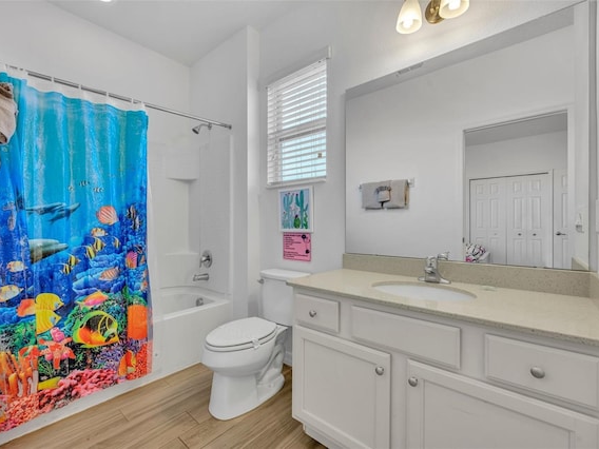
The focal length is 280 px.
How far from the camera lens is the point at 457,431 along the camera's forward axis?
0.94 m

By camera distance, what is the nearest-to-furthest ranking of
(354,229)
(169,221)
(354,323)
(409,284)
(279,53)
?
(354,323), (409,284), (354,229), (279,53), (169,221)

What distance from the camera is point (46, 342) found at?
1.52 metres

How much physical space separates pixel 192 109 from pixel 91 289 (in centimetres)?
200

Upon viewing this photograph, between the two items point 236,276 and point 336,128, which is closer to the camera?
point 336,128

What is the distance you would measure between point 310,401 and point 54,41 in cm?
297

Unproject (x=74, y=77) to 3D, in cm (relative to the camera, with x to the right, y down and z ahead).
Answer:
(-174, -114, 218)

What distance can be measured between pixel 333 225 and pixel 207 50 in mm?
2088

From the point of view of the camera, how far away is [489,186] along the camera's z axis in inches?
51.9

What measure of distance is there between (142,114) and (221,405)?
6.33 ft

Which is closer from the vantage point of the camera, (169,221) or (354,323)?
(354,323)

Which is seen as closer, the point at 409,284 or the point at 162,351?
the point at 409,284

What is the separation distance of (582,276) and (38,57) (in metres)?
3.40

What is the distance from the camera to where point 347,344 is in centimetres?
122

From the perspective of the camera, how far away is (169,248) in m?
2.74

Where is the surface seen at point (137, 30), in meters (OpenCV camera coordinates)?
(-1.34, -1.61, 2.32)

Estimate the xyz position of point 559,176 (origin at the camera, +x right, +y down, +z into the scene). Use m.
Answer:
(1.09, -0.20, 1.16)

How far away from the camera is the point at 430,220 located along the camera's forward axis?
1492mm

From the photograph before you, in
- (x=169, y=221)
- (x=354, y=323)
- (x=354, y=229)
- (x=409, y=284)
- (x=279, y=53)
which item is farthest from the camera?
(x=169, y=221)

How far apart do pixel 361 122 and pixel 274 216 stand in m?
0.96

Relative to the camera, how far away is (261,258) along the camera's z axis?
7.71ft

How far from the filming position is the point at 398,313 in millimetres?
1074

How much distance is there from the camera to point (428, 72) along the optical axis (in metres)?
1.50
